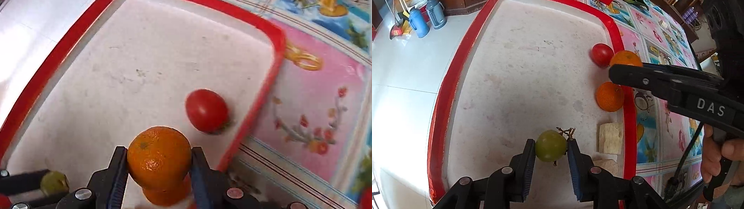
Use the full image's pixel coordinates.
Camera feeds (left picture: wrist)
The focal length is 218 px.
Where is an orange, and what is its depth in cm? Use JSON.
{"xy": [159, 162], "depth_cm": 9.9}
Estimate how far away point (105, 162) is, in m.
0.183
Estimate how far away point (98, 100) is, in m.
0.210
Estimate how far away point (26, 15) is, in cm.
200.8
